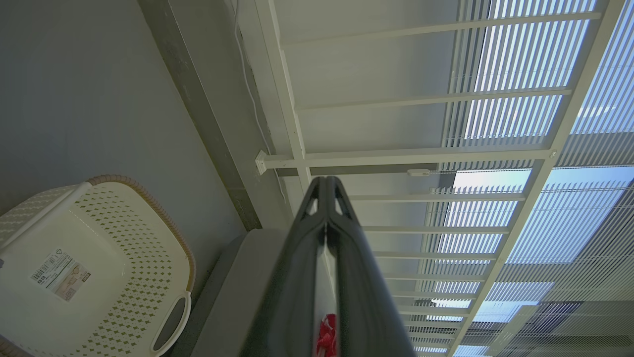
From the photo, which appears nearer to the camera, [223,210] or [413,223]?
[223,210]

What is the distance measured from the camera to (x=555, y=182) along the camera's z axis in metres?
0.967

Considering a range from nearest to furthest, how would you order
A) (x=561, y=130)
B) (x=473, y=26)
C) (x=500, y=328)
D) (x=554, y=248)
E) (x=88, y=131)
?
(x=88, y=131), (x=473, y=26), (x=561, y=130), (x=554, y=248), (x=500, y=328)

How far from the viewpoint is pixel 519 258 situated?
4.012ft

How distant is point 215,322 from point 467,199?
0.916 metres

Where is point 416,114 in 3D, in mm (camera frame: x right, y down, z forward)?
(400, -225, 968)

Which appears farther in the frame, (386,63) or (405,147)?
(405,147)

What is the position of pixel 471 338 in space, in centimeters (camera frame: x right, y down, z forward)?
(119.4, 128.9, 179.5)

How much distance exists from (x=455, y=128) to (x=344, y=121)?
41.5 centimetres

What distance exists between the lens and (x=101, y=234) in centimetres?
41.9

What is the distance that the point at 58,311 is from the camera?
35.2 centimetres

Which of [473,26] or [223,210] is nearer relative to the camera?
[473,26]

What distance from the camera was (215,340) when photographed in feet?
1.661

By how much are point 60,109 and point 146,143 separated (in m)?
0.168

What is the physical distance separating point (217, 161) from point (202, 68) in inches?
10.68

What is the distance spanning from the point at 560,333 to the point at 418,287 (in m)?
1.298

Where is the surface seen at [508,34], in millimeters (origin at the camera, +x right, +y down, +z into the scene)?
(541, -383, 657)

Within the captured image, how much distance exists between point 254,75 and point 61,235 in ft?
2.501

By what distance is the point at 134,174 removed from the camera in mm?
501

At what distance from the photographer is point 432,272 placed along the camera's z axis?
1.296 meters

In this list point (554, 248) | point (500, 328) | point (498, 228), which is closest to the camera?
point (498, 228)

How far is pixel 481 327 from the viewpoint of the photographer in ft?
5.510

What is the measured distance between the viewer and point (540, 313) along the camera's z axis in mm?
1491
